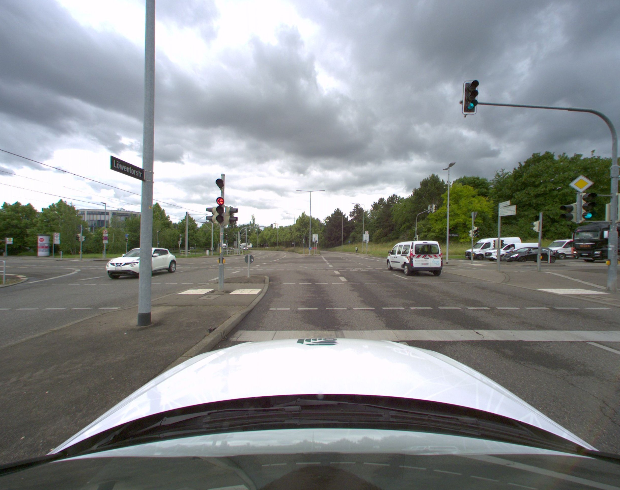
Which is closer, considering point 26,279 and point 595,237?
point 26,279

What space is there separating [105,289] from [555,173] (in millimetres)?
60565

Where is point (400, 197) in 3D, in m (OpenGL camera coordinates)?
(25.59, 13.00, -68.46)

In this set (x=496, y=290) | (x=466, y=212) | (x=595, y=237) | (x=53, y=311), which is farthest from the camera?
(x=466, y=212)

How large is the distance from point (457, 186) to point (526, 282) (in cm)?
4411

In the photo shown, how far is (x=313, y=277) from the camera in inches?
476

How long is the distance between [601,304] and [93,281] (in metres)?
18.6

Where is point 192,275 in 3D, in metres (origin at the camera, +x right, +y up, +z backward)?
(-6.45, -1.66, -13.51)

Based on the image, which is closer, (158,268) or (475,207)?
(158,268)

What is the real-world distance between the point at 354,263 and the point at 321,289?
1457 cm

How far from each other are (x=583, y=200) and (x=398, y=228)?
112 ft

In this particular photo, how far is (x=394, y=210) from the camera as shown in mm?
66277

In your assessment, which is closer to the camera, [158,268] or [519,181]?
[158,268]

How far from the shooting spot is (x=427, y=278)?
1125cm

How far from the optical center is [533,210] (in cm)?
4255

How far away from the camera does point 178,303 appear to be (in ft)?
21.4

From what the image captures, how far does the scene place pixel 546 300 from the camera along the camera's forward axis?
21.5 ft

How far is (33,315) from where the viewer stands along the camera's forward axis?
18.7ft

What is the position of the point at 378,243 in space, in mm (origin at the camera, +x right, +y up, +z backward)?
(19696, 255, -69834)

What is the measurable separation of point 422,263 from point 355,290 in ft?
16.6

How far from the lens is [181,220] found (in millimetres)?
70021

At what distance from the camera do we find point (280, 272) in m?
14.3

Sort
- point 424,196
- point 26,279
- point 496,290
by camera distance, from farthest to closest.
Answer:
point 424,196, point 26,279, point 496,290
